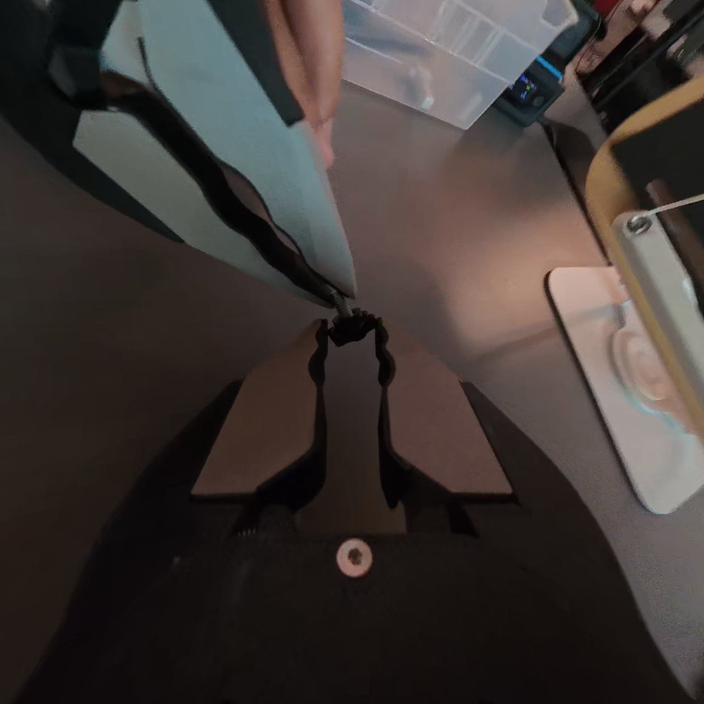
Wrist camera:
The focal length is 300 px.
Q1. Guess how far the spot at pixel x=200, y=631 is from the lens. In centimeters, please. Answer in a sentence.
A1. Along the camera's viewing axis, the spot at pixel x=200, y=631 is 4.2 centimetres out.

Q2. Of the spot at pixel x=582, y=150 and the spot at pixel x=62, y=345, is the latter farther from the camera?
A2. no

Q3. Depth-wise, which is further back, the spot at pixel x=402, y=664 or the spot at pixel x=48, y=288? Answer in a sentence.
A3. Of the pair the spot at pixel x=402, y=664 and the spot at pixel x=48, y=288, the one farther out is the spot at pixel x=48, y=288.

Q4. How much distance separates the camera from the spot at pixel x=143, y=211 in centimeters? Answer in a sentence.
A4. The range from the camera to the spot at pixel x=143, y=211 is 11.0 centimetres.

Q5. What distance separates the spot at pixel x=554, y=387 from the camera in centimeters? Answer in a sentence.
A5. The spot at pixel x=554, y=387 appears at a camera distance of 24.6 centimetres.

